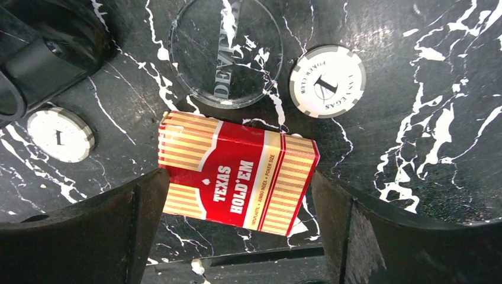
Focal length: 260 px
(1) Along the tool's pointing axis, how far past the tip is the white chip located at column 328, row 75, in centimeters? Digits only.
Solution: 3
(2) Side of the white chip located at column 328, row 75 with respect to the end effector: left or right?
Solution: right
